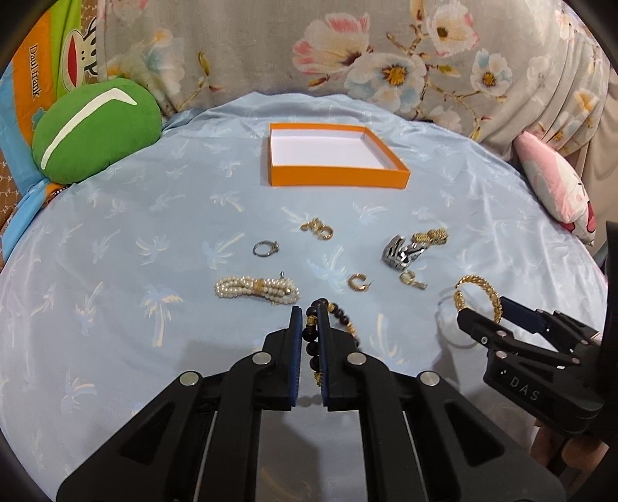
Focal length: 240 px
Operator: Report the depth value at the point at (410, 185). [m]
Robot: about 0.355 m
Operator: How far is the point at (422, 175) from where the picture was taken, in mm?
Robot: about 389 mm
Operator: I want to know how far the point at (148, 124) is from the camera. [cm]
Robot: about 40.5 cm
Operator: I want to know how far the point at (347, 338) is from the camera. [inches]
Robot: about 3.4 in
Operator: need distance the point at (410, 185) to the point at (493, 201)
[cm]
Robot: about 22.1 cm
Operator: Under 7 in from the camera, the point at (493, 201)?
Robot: no
